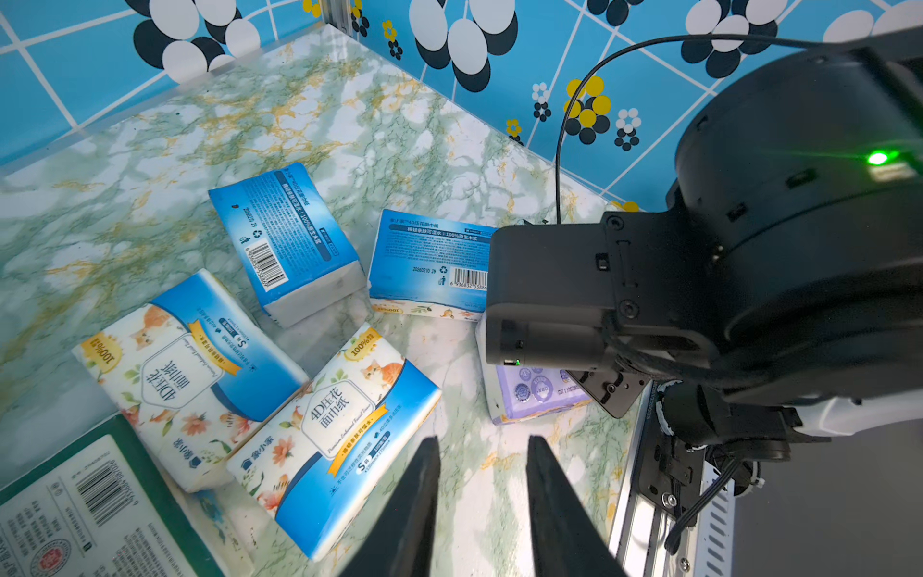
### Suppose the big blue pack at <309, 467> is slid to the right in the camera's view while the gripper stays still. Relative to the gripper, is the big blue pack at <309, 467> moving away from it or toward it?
toward it

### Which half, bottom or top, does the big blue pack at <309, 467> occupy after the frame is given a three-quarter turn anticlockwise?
top

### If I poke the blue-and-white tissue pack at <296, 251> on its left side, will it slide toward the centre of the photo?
yes

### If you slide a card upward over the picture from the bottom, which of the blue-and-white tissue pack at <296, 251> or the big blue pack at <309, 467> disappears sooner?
the big blue pack

